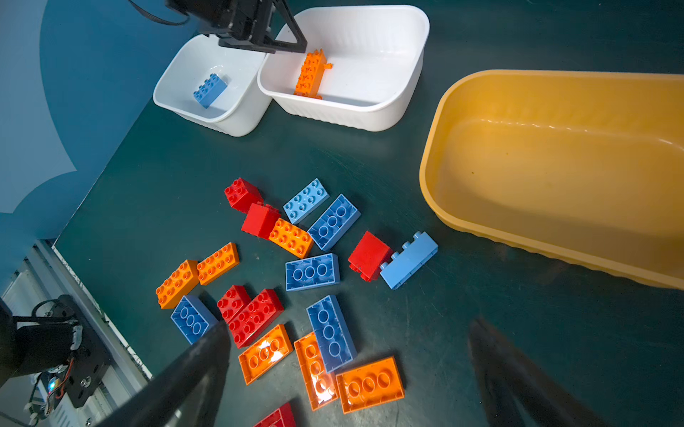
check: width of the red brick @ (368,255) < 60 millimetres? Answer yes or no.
yes
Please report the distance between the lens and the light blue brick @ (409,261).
253 millimetres
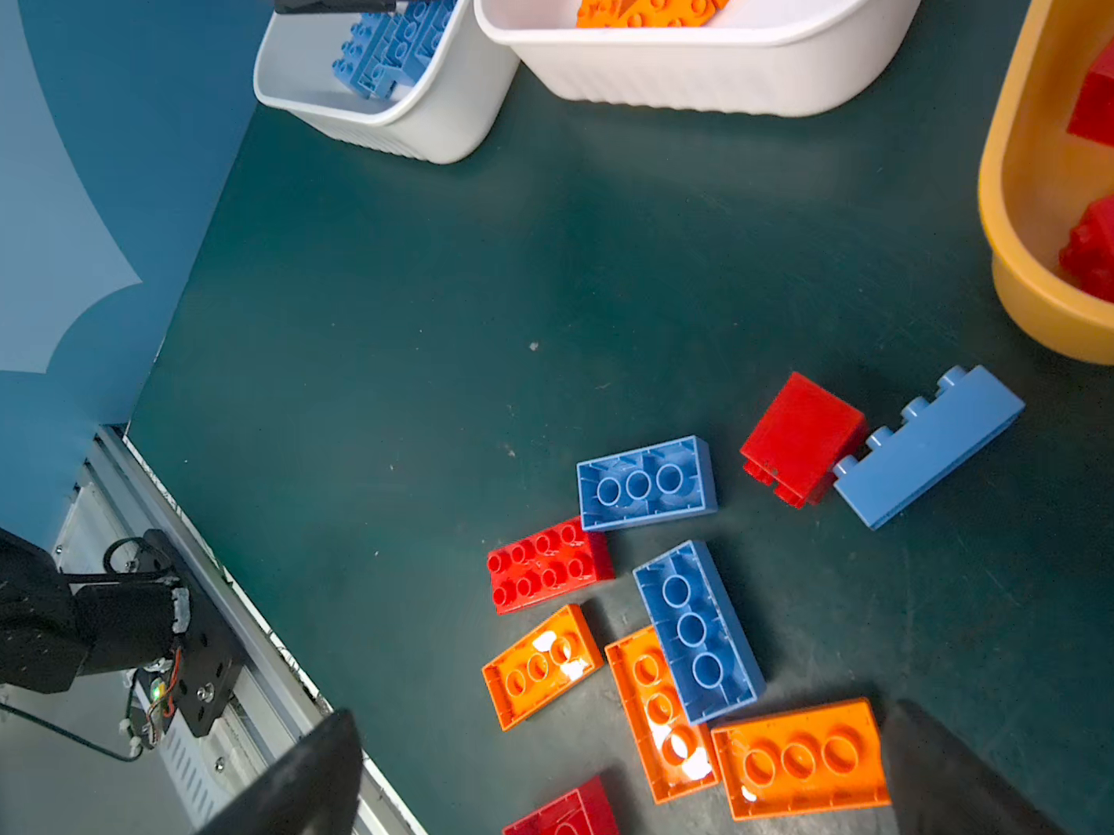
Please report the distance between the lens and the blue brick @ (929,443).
192 millimetres
